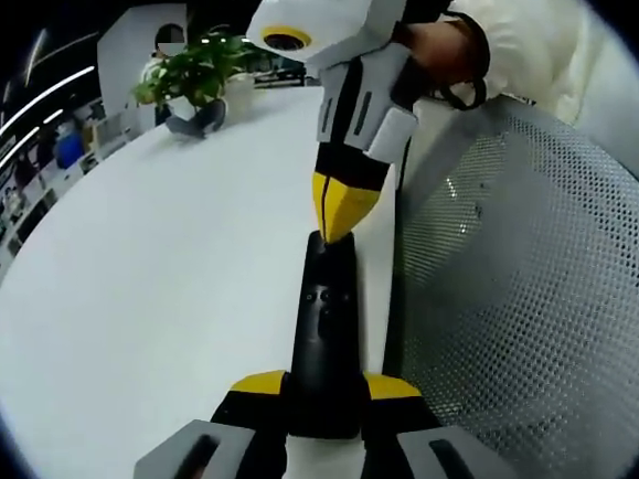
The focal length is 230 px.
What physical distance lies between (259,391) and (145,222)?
0.280m

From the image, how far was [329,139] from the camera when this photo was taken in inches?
5.52

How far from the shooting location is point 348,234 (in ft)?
0.608

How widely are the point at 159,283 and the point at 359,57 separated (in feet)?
0.759

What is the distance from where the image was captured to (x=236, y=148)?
399 mm

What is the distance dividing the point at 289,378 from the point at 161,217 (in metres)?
0.259

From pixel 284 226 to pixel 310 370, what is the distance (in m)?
0.144

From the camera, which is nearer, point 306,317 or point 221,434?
point 221,434

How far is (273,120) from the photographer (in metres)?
0.545

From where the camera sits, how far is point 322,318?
0.120 m

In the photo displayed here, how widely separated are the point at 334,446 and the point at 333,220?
134mm

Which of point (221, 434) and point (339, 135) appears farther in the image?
point (339, 135)

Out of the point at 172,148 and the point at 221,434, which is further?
the point at 172,148

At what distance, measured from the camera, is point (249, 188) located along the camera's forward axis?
279mm

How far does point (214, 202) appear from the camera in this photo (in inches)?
10.24

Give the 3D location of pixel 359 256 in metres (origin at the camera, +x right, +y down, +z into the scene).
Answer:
(0.032, 0.014, 0.185)

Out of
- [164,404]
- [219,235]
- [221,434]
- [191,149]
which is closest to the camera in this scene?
[221,434]

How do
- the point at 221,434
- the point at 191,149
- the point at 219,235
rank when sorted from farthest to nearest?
the point at 191,149 > the point at 219,235 > the point at 221,434

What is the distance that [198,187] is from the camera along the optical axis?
296 millimetres

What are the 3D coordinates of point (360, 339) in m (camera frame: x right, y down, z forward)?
(0.025, 0.061, 0.133)

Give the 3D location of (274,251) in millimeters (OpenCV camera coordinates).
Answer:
(-39, 10, 196)

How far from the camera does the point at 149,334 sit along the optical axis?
135mm

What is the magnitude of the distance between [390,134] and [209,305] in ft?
0.538
